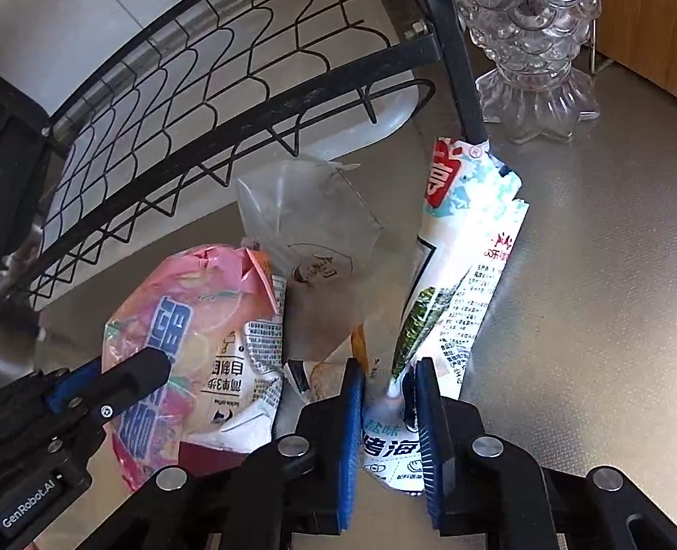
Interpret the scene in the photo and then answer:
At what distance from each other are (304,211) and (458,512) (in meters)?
0.126

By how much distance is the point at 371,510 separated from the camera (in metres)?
0.136

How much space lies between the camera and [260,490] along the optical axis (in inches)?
2.59

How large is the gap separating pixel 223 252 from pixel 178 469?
0.262 ft

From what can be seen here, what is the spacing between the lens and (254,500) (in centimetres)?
6.3

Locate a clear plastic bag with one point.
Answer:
(308, 218)

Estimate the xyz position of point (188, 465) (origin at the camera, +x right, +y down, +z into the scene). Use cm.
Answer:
(-6.6, 8.0, 14.7)

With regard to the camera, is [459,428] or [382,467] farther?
[382,467]

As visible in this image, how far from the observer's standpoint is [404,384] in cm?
11.4

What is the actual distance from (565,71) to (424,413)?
0.509ft

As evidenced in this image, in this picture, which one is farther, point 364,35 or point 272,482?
point 364,35

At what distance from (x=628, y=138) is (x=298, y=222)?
160 millimetres

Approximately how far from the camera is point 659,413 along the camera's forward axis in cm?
10.2

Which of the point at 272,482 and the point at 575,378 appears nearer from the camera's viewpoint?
the point at 272,482

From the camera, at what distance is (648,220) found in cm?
12.8

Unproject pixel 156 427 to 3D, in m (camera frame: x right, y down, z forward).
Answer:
(-0.081, 0.065, 0.152)

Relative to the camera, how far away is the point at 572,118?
0.499ft

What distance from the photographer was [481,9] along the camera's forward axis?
110mm
